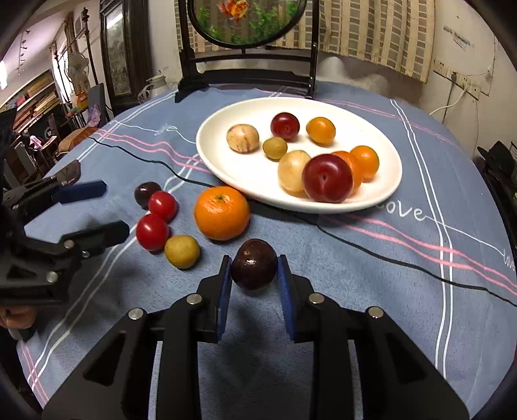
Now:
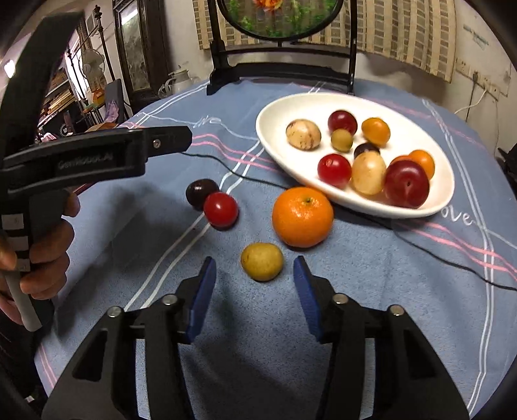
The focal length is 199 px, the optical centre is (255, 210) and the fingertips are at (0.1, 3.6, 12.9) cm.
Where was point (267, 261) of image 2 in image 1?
[181, 251]
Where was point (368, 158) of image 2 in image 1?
[292, 156]
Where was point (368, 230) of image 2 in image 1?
[289, 225]
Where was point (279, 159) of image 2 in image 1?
[207, 162]
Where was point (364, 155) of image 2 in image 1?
[289, 153]
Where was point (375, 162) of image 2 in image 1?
[299, 159]
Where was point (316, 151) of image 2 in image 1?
[254, 153]
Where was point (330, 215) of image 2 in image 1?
[243, 210]
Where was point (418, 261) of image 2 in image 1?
[346, 256]
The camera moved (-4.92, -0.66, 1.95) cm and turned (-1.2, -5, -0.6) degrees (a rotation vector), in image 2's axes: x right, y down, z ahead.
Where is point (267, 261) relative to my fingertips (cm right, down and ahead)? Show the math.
Same point in image 1: (181, 251)
Lens distortion: small
With the camera's turn undone = (181, 251) rotated by (1.2, 5, 0.6) degrees = (200, 245)
Disparity in x = 200 - 267 = -67 px
Pixels from centre = 200 - 255 = -55 px
Depth = (focal length * move right - pixels from centre * move ahead) / disparity = (199 * (-4.92) - (-55) * 1.95) / (-67) = (-979.08 - (-107.25)) / (-67) = -871.83 / (-67) = 13.0 cm
Right of the camera = (x - centre x) * depth / focal length = (267 - 255) * 13.0 / 199 = 0.8 cm
Down from the camera = (y - centre y) * depth / focal length = (261 - 210) * 13.0 / 199 = 3.3 cm
From the fingertips = (right, down, depth) - fingertips = (0.8, 3.3, 13.0) - (0.1, 3.6, 12.9) = (0.7, -0.3, 0.1) cm
If I closed now, would that point be between the fingertips? yes
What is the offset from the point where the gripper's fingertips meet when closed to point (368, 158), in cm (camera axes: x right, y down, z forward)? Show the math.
Same point in image 1: (292, 156)
Lens distortion: too large to triangulate
Depth: about 14.6 cm
Right of the camera: about 9.6 cm
Down from the camera: about -4.5 cm
From the fingertips = (right, down, depth) - fingertips = (9.6, -4.5, 14.6) - (0.1, 3.6, 12.9) = (9.5, -8.1, 1.7) cm
If I closed now, would that point be between the fingertips? no
